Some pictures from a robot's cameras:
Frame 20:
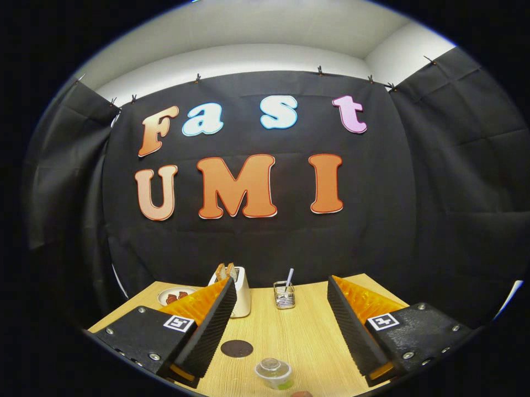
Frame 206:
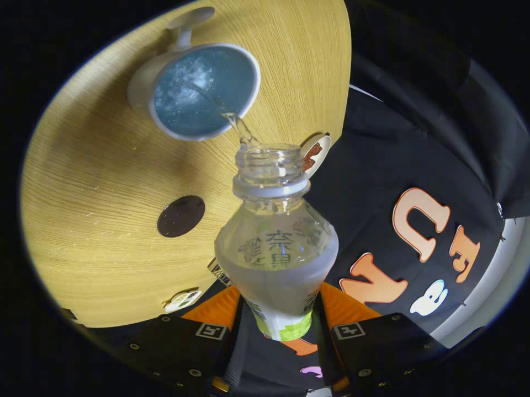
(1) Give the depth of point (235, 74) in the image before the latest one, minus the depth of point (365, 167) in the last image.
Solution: 6.0 inches.
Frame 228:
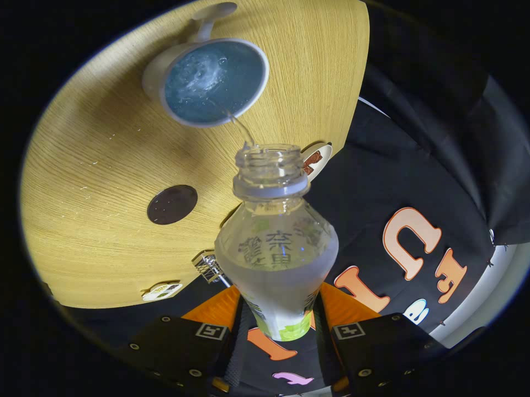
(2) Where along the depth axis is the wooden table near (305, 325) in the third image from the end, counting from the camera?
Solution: 16.5 inches.
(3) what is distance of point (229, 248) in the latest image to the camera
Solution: 3.1 inches.
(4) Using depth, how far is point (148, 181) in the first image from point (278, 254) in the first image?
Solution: 30.9 inches.
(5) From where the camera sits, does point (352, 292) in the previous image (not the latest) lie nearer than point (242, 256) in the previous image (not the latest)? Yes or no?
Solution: No.
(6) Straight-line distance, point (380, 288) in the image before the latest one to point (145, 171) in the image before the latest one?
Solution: 31.8 inches.
